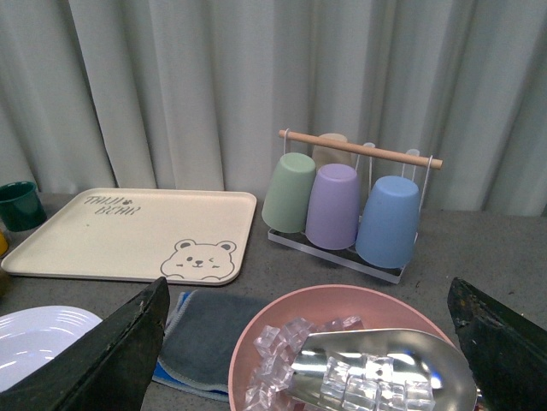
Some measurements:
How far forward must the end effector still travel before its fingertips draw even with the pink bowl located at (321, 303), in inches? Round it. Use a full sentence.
Moving straight along its axis, the tool tip reaches the level of the pink bowl after 7 inches.
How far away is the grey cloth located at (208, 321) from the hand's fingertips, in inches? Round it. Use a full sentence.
The grey cloth sits 14 inches from the gripper's fingertips.
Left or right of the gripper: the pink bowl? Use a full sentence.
With respect to the fingers, the pink bowl is located on the right.
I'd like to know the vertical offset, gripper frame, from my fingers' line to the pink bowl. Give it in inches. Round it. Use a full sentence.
The TCP, moving up or down in the tool frame to center on the pink bowl, needs to go 8 inches down.
